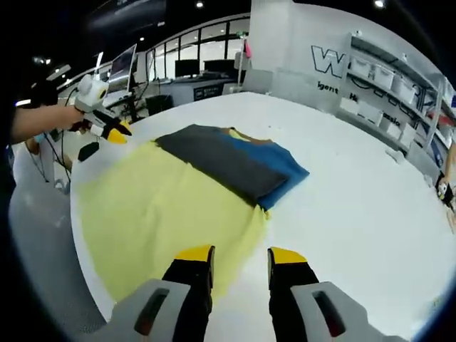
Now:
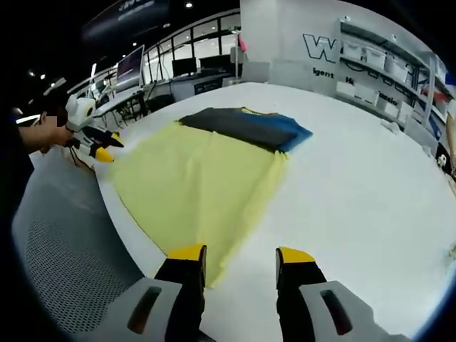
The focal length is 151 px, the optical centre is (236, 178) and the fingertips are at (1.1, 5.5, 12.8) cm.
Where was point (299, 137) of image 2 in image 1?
[290, 181]
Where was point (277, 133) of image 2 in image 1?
[263, 176]
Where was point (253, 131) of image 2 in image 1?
[234, 169]
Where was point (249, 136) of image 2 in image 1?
[228, 177]
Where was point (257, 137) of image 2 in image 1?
[237, 181]
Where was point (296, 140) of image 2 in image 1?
[285, 187]
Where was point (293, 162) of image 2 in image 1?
[277, 219]
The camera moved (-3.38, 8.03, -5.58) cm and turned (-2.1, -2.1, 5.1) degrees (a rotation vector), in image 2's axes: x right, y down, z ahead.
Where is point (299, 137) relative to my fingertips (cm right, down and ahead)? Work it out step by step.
In image 1: (290, 181)
Lens distortion: too large to triangulate
Depth: about 30.9 cm
Right of the camera: about 14.2 cm
Down from the camera: about -9.0 cm
Offset = (right, down, depth) - fingertips = (14.2, -9.0, 30.9) - (1.1, 5.5, 12.8) = (13.1, -14.5, 18.1) cm
Would the fingertips close on that exact spot? no
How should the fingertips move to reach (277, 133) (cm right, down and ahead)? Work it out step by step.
In image 1: (263, 176)
Lens distortion: small
Corrected for the turn = (263, 176) rotated by (2.1, 2.1, -5.1) degrees = (268, 168)
Disparity in y = 168 - 133 = 35 px
Pixels from centre = 168 - 178 = -10 px
Depth = (focal length * move down - pixels from centre * move ahead) / disparity = (151 * 8.03 - (-10) * (-5.58)) / 35 = (1212.53 - 55.8) / 35 = 1156.73 / 35 = 33.0 cm
Right of the camera: about 9.6 cm
Down from the camera: about -10.3 cm
Offset = (right, down, depth) - fingertips = (9.6, -10.3, 33.0) - (1.1, 5.5, 12.8) = (8.5, -15.8, 20.2) cm
Would the fingertips close on that exact spot? no
